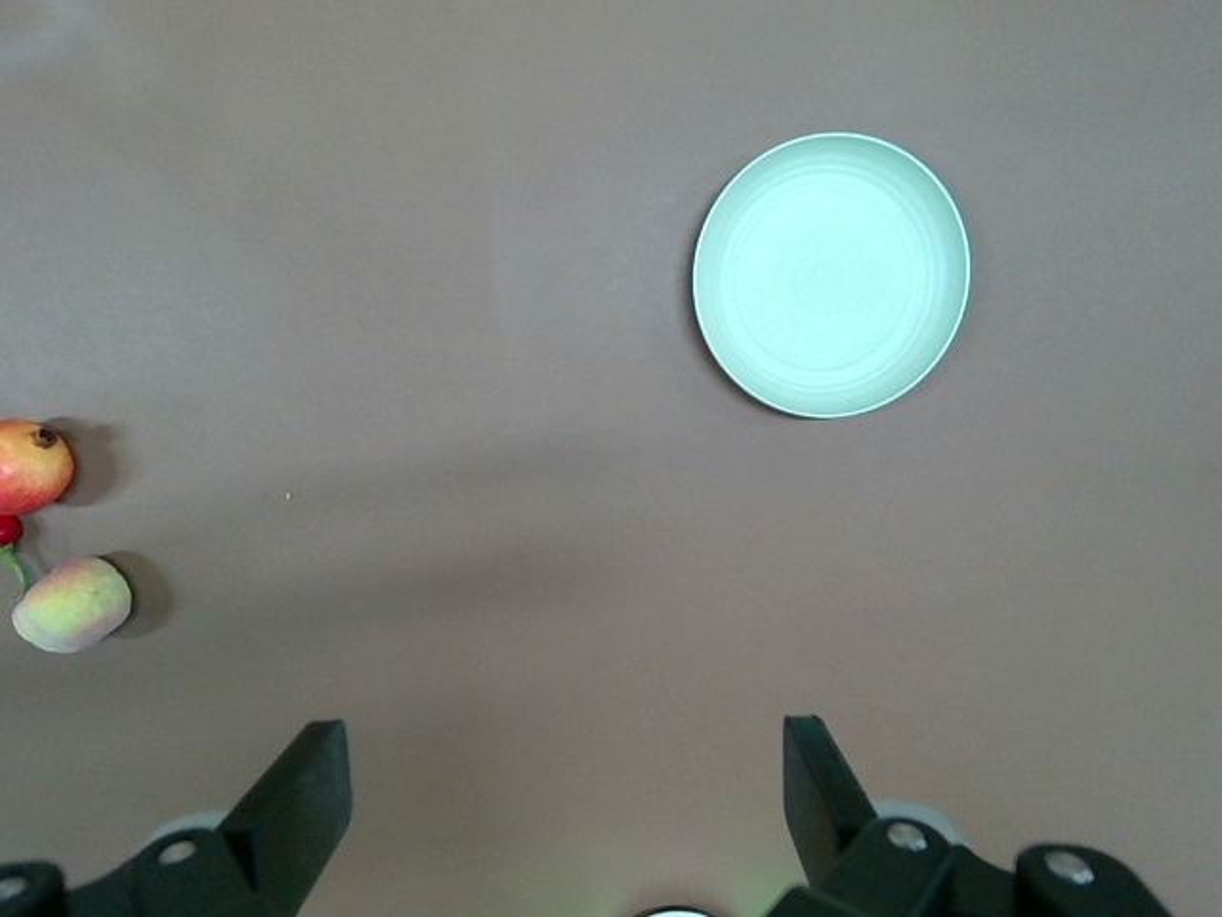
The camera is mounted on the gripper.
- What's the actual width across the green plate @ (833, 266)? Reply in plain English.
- Side to side, the width of the green plate @ (833, 266) is about 22.6 cm.
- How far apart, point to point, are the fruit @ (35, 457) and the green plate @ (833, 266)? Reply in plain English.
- Going straight from the fruit @ (35, 457) to the green plate @ (833, 266) covers 69.0 cm.
